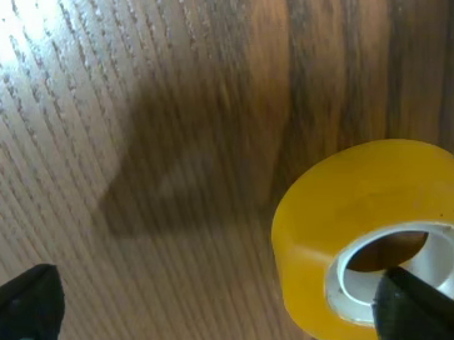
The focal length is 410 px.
The arm's lateral step to align the jaws with the yellow tape roll is 38 millimeters right.
